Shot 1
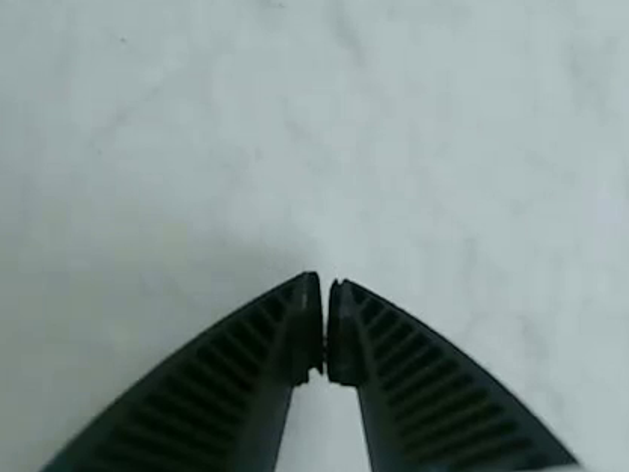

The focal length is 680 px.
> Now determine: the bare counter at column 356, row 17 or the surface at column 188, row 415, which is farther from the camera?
the bare counter at column 356, row 17
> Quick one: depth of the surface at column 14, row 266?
12.8 cm
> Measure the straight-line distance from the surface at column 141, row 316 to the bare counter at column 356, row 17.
6.9 cm
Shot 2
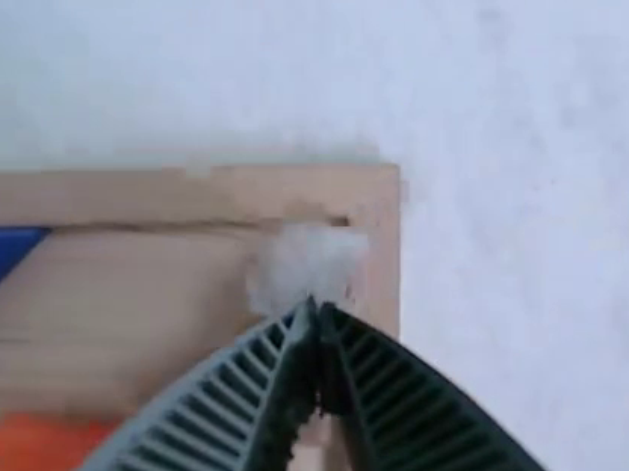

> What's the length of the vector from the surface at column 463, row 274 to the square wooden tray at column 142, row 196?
6.2 cm
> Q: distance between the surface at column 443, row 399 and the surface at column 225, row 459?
3.2 cm
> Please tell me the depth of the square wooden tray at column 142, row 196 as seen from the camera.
11.8 cm
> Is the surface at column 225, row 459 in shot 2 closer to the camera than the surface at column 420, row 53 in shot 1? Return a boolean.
true
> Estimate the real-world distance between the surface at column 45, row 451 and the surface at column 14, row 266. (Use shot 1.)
3.4 cm
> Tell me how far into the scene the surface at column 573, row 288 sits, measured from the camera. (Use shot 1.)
12.9 cm
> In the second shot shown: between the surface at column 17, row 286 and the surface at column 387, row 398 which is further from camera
the surface at column 17, row 286
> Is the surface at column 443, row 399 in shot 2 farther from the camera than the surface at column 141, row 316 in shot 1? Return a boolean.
false
